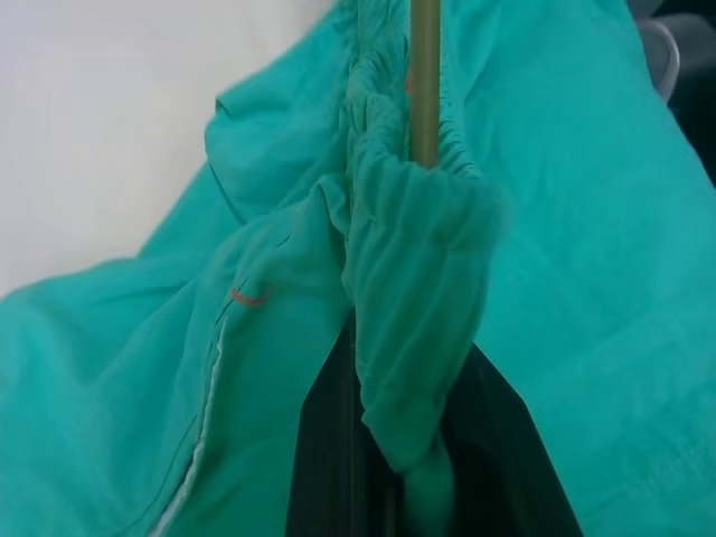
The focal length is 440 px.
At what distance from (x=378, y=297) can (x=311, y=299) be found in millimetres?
40

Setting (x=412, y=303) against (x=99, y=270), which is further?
(x=99, y=270)

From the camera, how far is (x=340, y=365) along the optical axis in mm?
64

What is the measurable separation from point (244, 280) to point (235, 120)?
0.09 metres

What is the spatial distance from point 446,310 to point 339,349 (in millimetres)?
17

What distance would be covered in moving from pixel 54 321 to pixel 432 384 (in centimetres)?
14.3

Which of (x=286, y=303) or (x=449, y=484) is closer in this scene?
(x=449, y=484)

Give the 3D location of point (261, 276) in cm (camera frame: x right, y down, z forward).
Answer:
(-2.2, 0.2, 10.1)

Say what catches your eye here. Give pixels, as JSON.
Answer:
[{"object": "wire hanger", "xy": [425, 77]}]

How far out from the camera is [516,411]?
6.1cm

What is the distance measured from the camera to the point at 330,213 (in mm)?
99

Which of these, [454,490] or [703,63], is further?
[703,63]

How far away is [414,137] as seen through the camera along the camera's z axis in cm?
6.3

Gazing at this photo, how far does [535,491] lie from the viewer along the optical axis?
54mm

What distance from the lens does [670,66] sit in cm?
30.3

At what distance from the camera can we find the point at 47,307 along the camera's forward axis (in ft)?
0.50

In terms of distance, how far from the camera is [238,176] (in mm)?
156

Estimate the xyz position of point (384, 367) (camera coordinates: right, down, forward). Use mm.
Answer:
(4, 13, 60)
